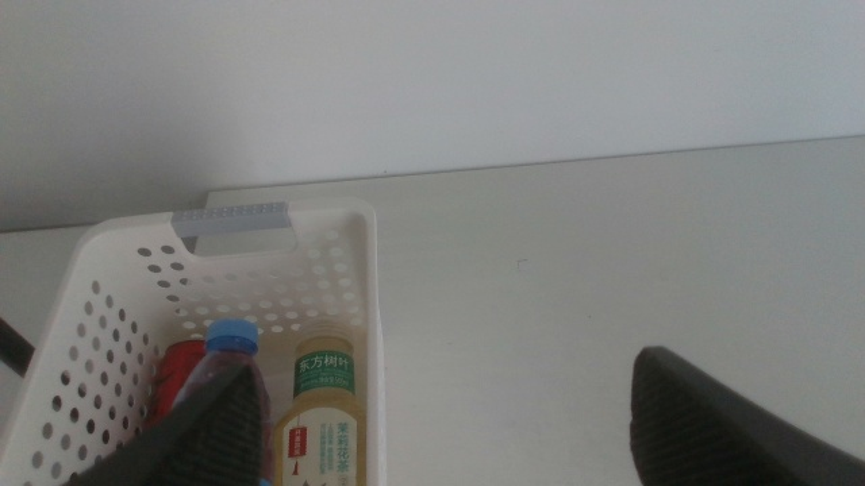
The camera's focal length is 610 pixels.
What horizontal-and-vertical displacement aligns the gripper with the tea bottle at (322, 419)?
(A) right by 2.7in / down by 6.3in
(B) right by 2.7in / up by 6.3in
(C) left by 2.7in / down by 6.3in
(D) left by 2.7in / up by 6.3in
C

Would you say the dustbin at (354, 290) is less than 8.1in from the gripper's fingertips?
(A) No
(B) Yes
A

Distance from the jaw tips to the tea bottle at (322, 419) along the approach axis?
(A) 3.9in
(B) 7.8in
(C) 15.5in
B

